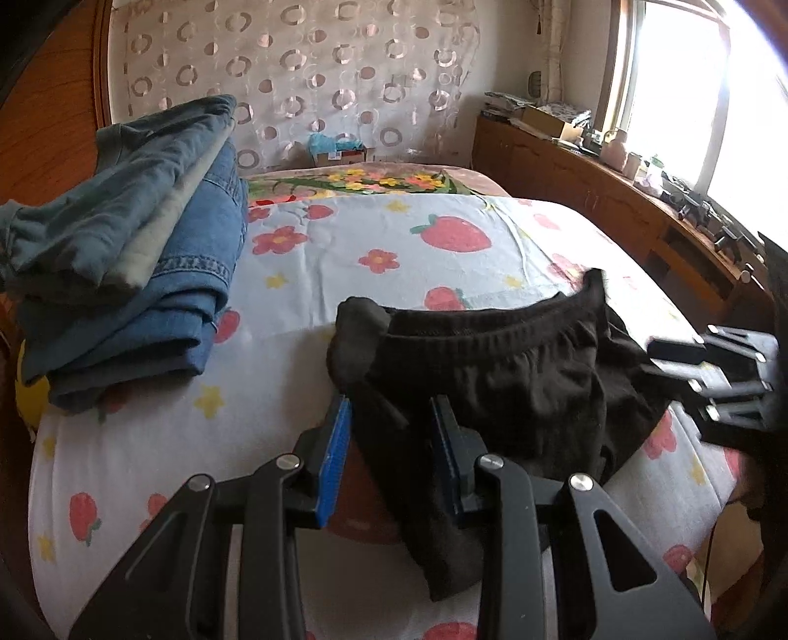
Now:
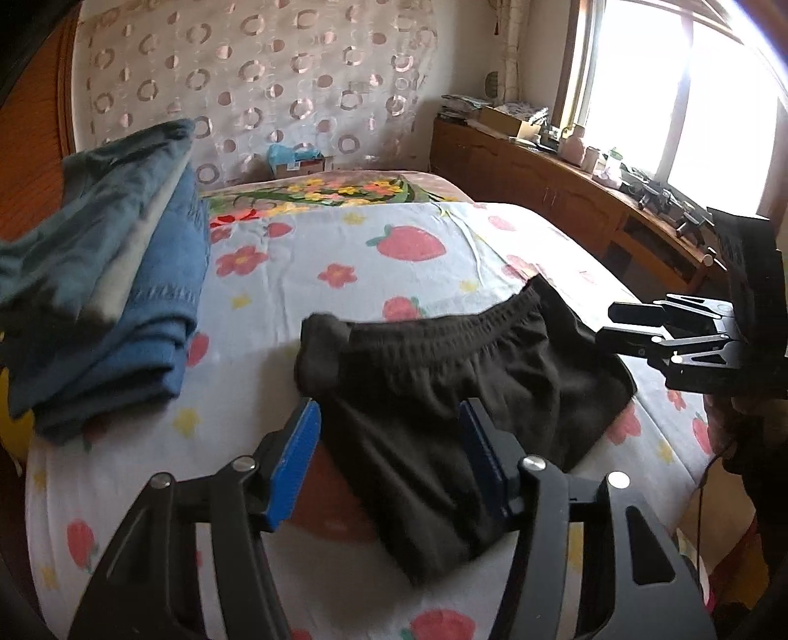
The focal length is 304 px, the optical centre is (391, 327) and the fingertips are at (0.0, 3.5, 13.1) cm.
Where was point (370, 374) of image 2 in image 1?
[409, 367]
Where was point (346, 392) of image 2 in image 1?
[382, 384]
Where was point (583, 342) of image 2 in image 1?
[629, 349]
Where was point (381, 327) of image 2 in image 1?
[423, 317]
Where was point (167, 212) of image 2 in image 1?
[204, 183]
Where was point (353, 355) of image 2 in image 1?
[392, 345]
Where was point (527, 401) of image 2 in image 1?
[577, 408]
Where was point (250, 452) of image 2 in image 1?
[288, 445]
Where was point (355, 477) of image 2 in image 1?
[386, 474]
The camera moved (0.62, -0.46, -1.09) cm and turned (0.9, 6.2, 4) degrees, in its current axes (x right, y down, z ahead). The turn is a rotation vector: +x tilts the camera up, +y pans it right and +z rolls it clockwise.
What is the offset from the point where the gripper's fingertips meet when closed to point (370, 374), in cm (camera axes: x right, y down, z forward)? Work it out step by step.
In image 1: (409, 367)
Lens distortion: small
With the camera's turn undone = (409, 367) rotated by (-0.9, -6.2, -4) degrees = (379, 372)
Parallax in x = 379 − 370 = 9 px, too small to triangulate
Depth ≈ 14.7 cm
Right of the camera = (x − centre x) × depth ÷ focal length = (370 − 391) × 14.7 ÷ 304 = -1.0 cm
Down from the camera = (y − centre y) × depth ÷ focal length = (374 − 327) × 14.7 ÷ 304 = 2.3 cm
Offset = (right, down, depth) − fingertips = (-1.0, 2.3, 14.7) − (0.0, 3.5, 13.1) = (-1.0, -1.2, 1.6) cm
Would closing now pinch that exact spot? no
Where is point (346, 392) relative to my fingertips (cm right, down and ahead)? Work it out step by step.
In image 1: (382, 384)
Lens distortion: small
With the camera's turn undone = (382, 384) rotated by (-0.9, -6.2, -4) degrees = (353, 391)
Parallax in x = 353 − 346 = 7 px, too small to triangulate
Depth ≈ 15.0 cm
Right of the camera = (x − centre x) × depth ÷ focal length = (346 − 391) × 15.0 ÷ 304 = -2.2 cm
Down from the camera = (y − centre y) × depth ÷ focal length = (392 − 327) × 15.0 ÷ 304 = 3.2 cm
Offset = (right, down, depth) − fingertips = (-2.2, 3.2, 15.0) − (0.0, 3.5, 13.1) = (-2.2, -0.3, 1.9) cm
Would closing now pinch that exact spot? no
